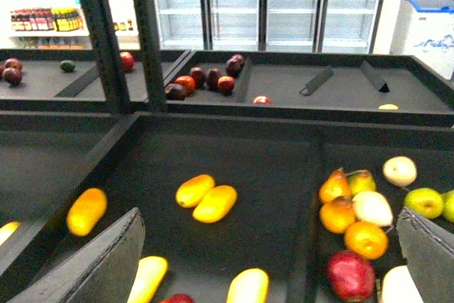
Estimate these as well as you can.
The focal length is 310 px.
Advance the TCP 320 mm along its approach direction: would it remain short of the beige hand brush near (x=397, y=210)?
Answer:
I don't see a beige hand brush.
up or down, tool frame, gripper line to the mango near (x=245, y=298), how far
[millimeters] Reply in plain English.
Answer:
In the wrist view, the vertical jog that puts the tool tip in line with the mango near (x=245, y=298) is 386 mm down.
